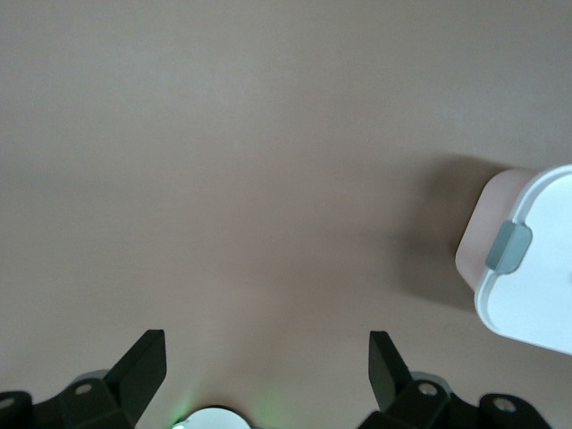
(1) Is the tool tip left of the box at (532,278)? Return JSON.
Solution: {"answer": true}
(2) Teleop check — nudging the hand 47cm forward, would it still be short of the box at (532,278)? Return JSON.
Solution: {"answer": false}
